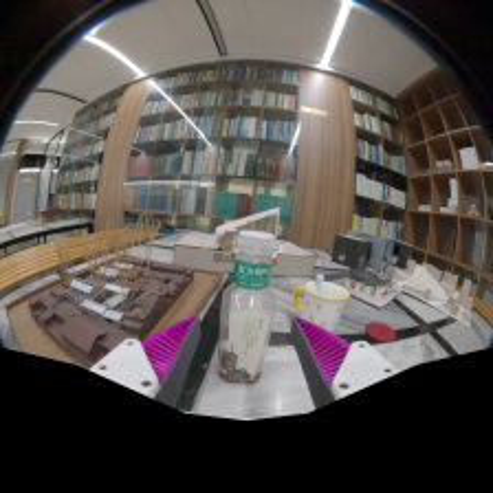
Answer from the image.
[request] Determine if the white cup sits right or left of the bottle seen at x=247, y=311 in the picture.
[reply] right
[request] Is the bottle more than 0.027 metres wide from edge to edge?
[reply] yes
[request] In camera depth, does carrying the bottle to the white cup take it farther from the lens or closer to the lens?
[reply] farther
